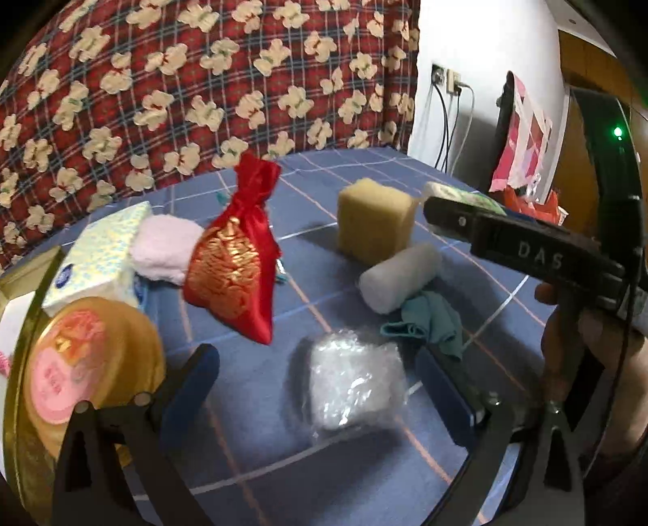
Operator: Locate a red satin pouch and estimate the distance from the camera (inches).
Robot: column 233, row 259, 5.5 inches
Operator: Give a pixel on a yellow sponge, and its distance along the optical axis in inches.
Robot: column 373, row 221, 7.3 inches
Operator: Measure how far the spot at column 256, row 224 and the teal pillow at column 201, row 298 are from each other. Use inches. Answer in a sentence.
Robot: The camera can't see the teal pillow from here.
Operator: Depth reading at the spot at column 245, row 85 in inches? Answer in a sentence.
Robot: I'd say 13.5 inches.
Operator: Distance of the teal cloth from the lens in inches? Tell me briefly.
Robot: Somewhere near 5.1 inches.
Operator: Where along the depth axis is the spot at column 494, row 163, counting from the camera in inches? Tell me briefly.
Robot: Depth: 23.9 inches.
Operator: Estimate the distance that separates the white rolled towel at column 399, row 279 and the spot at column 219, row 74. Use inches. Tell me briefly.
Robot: Close to 17.5 inches.
